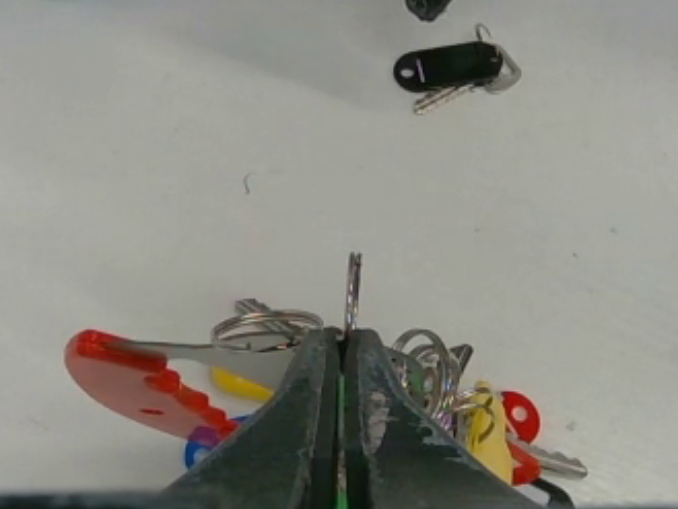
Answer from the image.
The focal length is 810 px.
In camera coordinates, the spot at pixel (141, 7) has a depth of 37 cm.
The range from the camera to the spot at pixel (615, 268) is 32 cm.
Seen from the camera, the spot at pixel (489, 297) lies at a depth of 31 cm.
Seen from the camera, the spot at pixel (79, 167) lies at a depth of 34 cm.
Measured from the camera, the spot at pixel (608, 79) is 36 cm away.
